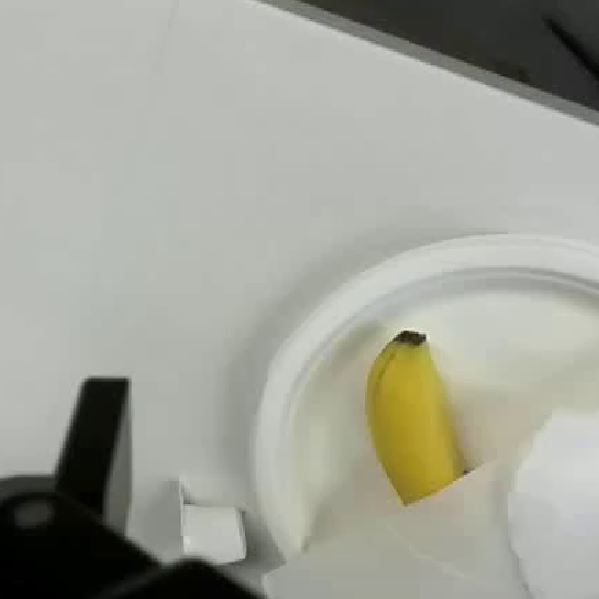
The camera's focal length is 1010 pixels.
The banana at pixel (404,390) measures 4 centimeters across.
